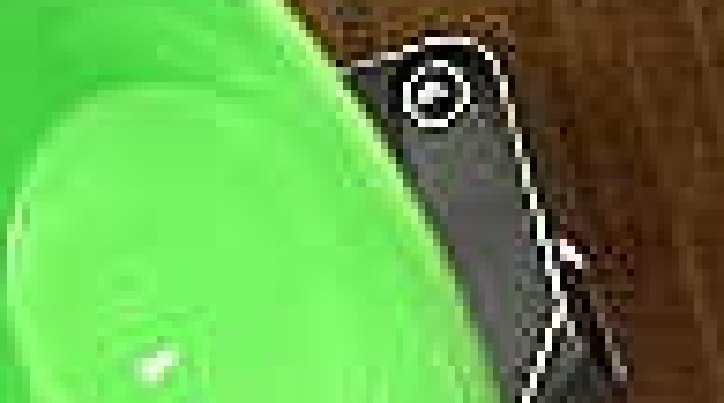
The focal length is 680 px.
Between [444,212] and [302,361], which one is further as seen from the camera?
[444,212]

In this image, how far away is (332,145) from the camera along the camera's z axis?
12.8cm

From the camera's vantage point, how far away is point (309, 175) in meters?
0.15

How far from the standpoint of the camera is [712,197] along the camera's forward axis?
30.47 inches

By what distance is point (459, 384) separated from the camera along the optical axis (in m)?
0.11

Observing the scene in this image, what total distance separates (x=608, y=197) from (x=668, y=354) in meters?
0.18

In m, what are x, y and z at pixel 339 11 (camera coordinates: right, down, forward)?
(-0.033, -0.270, 0.948)

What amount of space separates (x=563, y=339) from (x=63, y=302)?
0.51m

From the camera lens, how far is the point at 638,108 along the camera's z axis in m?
0.80

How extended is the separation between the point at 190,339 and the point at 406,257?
85mm

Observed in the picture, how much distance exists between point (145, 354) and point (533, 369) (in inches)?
19.15

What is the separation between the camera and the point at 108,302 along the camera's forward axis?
0.572 ft

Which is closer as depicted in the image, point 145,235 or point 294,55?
point 294,55

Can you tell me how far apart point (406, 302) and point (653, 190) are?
74.3 cm

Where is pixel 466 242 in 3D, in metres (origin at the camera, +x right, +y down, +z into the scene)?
(0.095, 0.038, 0.639)

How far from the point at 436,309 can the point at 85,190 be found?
108 millimetres

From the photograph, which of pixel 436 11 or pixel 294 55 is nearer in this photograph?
pixel 294 55

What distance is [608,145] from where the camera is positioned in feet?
2.67

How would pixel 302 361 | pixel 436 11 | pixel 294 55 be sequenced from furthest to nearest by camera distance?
pixel 436 11 → pixel 302 361 → pixel 294 55

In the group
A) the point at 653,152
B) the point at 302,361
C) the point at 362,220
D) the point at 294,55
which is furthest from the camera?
the point at 653,152

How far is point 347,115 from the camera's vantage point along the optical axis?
0.11 meters

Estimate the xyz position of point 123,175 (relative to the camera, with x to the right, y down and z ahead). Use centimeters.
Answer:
(-6.2, -0.7, 17.2)

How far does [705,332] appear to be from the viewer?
2.539ft
